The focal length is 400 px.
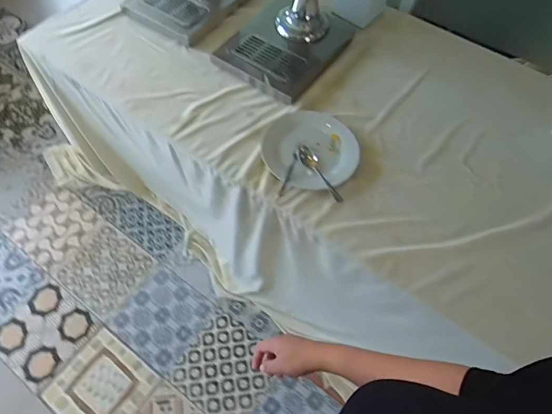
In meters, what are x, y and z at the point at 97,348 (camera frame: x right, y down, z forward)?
(-0.636, 0.503, 1.361)

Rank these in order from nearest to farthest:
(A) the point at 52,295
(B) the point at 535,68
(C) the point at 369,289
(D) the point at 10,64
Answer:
(C) the point at 369,289 < (B) the point at 535,68 < (A) the point at 52,295 < (D) the point at 10,64

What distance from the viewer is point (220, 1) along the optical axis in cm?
130.2

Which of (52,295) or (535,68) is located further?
(52,295)

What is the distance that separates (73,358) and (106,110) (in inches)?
34.67

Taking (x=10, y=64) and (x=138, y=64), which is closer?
(x=138, y=64)

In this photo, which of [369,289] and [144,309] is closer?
[369,289]

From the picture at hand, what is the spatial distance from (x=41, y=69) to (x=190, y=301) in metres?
0.927

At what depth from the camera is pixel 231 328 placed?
145.2cm

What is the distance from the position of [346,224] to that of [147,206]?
1060mm

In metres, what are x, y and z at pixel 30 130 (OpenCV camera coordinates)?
(-1.179, -0.365, 1.810)

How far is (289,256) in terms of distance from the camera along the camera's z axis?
1.089 metres

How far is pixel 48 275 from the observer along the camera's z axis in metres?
1.473

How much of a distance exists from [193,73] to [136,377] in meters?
1.022

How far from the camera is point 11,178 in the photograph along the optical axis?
167.3cm

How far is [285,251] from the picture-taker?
107.8 centimetres

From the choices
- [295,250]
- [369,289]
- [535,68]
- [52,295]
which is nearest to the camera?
[369,289]

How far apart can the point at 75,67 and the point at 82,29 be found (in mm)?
133

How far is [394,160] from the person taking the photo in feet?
3.213

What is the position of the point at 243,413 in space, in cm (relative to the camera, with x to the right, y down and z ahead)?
(-11.2, 69.5, 132.5)

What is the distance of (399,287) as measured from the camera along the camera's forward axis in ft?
2.713

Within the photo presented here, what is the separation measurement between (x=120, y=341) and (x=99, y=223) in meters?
0.501

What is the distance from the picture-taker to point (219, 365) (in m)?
1.385
